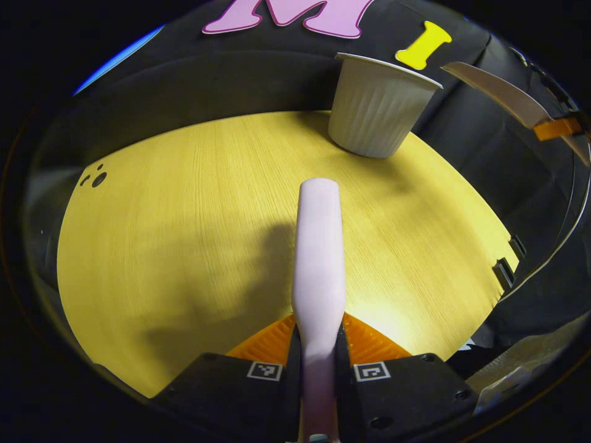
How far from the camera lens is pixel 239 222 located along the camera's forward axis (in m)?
0.282

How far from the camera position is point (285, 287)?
23.7cm

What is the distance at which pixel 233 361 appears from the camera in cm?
6.6

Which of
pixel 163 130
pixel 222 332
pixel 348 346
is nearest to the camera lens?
pixel 348 346

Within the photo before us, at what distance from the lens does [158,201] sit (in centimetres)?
28.1

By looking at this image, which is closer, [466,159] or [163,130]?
[163,130]

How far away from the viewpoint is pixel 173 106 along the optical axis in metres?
0.327

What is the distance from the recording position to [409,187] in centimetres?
38.1

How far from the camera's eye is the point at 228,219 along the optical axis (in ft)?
0.924

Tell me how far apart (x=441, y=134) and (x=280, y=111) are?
0.945m

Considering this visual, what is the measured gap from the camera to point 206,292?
21.9cm

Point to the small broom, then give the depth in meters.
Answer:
(319, 259), 0.118 meters

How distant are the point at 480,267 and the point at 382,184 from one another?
31.9cm

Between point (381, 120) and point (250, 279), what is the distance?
397 millimetres

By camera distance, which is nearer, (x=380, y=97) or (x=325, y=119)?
(x=380, y=97)

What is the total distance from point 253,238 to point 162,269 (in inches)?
5.76

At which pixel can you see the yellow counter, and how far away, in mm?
(180, 234), 256 mm

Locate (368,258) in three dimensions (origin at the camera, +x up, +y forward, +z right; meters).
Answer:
(-0.063, 0.274, 0.108)

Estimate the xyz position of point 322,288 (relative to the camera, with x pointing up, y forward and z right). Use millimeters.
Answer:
(-44, 108, 15)
